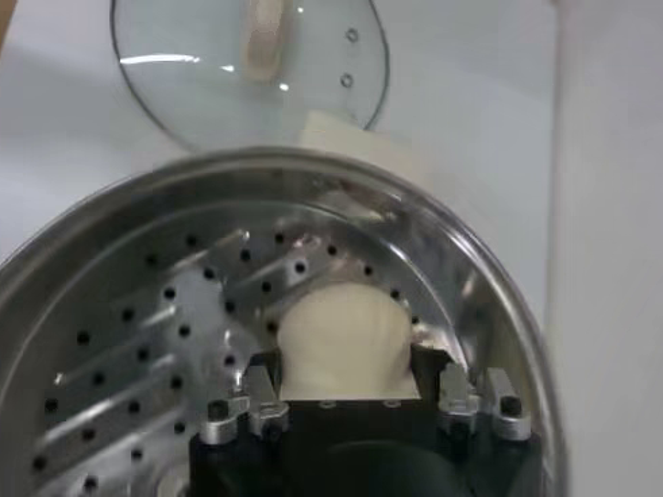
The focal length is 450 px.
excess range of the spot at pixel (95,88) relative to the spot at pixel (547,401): 0.15 metres
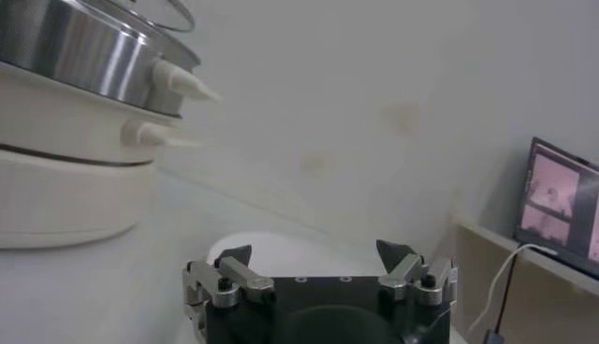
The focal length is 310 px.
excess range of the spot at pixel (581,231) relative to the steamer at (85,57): 0.50 metres
